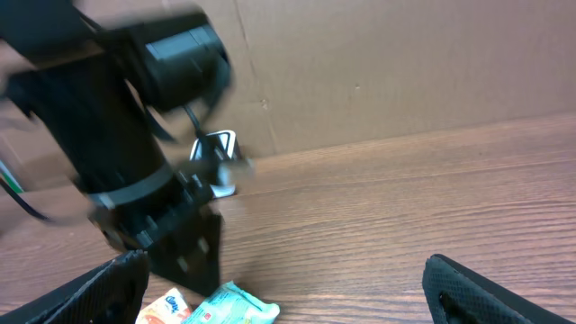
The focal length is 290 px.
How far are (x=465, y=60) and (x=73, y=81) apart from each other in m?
0.579

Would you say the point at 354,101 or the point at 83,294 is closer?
the point at 83,294

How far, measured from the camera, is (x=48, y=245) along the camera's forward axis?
533 millimetres

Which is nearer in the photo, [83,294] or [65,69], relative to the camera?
[83,294]

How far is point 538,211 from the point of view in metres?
0.332

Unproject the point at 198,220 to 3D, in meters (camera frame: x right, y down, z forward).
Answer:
(-0.068, 0.047, 0.228)

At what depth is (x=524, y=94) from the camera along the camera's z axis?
523mm

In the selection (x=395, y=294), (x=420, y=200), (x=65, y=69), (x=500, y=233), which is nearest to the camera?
(x=65, y=69)

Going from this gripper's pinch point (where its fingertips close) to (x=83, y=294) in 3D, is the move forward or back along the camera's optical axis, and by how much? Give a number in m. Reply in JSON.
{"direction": "back", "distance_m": 0.028}

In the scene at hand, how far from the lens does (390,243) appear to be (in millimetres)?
342

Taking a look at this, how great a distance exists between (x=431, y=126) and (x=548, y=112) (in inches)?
7.81

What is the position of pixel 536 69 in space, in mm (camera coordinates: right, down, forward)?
(437, -158, 502)

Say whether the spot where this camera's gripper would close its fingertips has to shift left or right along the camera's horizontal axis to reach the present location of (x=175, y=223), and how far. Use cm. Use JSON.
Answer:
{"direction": "left", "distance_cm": 7.9}

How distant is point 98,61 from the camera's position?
0.182m

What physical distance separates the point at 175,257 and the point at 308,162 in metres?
0.398

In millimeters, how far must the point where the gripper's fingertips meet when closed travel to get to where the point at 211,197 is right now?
149

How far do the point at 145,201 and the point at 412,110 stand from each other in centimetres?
51.8

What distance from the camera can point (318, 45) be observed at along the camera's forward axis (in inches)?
21.56

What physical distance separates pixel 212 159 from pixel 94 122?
0.332 feet

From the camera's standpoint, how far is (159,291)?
36.1 centimetres

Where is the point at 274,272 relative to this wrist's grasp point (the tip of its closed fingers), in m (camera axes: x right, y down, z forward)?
(-0.013, 0.097, 0.250)

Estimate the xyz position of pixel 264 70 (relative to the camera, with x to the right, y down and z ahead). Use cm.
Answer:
(-4.3, -18.1, 58.6)

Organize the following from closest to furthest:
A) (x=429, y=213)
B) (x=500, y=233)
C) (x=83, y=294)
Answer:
(x=83, y=294)
(x=500, y=233)
(x=429, y=213)

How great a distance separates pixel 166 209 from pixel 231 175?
0.246 feet

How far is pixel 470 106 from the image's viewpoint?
1.794 ft

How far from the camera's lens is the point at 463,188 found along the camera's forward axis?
0.400 m

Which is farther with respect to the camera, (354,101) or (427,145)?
(354,101)
